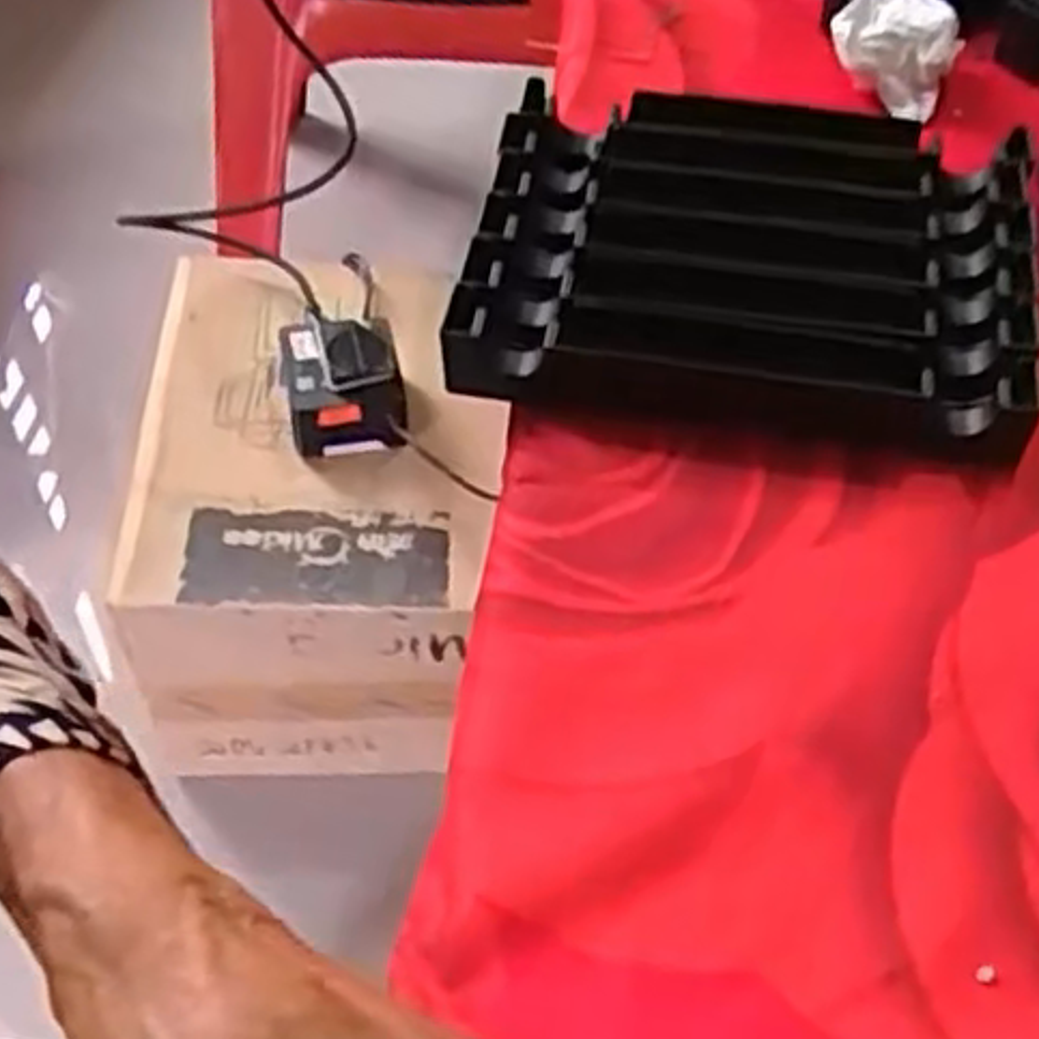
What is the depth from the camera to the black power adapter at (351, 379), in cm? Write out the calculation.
Edge pixels: (322, 315), (322, 459)
Actual size parallel to the image plane ≈ 9.2 cm
Size in pixels = 459 - 315 = 144 px
Focal length ≈ 1300 px
Distance from the camera = focal length · actual size / size in pixels = 1300 · 9.2 / 144 = 83.1 cm
